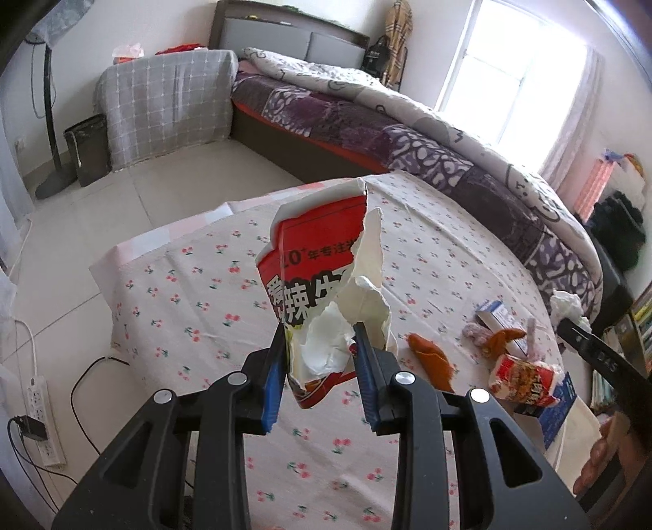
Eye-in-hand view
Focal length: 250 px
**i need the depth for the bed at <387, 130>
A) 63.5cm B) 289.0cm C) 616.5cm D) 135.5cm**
A

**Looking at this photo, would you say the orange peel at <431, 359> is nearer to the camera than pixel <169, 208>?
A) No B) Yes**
B

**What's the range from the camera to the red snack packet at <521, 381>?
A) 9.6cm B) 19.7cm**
B

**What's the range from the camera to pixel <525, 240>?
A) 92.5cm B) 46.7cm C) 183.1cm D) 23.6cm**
B

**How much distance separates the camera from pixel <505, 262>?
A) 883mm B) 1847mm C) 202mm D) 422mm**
D

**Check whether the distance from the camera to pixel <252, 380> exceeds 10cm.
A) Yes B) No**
B

